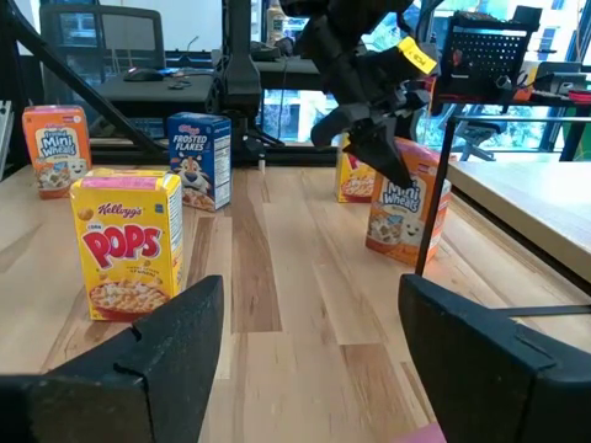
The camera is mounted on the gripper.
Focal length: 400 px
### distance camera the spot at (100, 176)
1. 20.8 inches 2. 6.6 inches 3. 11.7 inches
3.

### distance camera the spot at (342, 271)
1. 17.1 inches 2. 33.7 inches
1.

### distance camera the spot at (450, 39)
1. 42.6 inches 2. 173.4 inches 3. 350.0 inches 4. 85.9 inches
4.

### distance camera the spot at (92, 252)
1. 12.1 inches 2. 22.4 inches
1.

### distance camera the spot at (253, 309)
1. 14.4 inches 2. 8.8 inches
1.

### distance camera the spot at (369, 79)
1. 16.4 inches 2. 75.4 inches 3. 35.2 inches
1.

